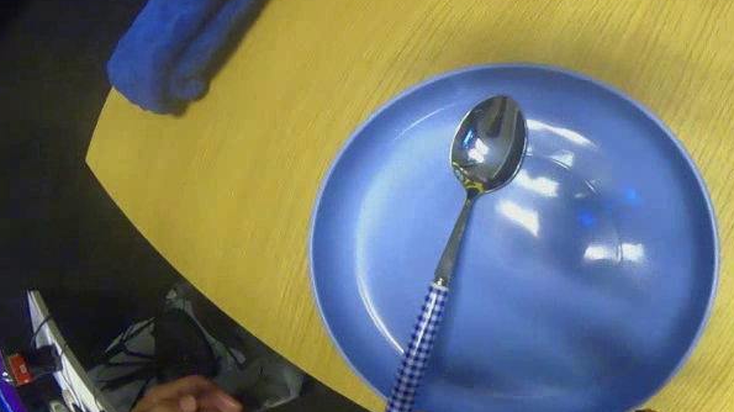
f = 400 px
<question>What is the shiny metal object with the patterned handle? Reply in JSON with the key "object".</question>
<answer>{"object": "spoon"}</answer>
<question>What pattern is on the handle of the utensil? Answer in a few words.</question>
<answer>Blue and white checks</answer>
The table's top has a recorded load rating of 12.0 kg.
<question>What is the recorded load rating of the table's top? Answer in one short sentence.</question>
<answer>The table's top has a load rating of 12.0 kg.</answer>
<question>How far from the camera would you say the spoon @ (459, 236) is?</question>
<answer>203 millimeters</answer>
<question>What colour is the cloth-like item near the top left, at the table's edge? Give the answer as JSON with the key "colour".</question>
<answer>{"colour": "blue"}</answer>
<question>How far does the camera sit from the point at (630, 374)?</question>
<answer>152 millimeters</answer>
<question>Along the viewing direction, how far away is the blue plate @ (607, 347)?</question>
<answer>163 millimeters</answer>
